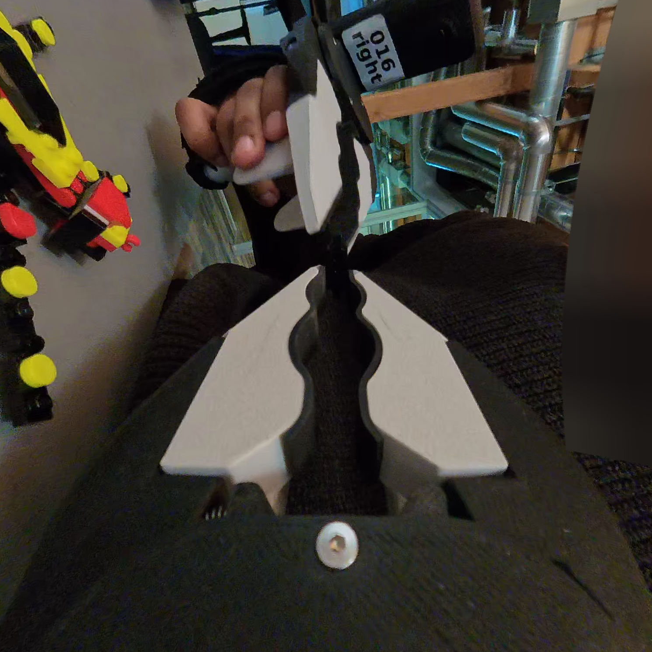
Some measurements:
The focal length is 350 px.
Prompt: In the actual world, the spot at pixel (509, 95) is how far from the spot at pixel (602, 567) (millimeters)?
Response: 3872 millimeters

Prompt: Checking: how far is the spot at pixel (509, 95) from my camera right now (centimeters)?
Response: 290.5 centimeters

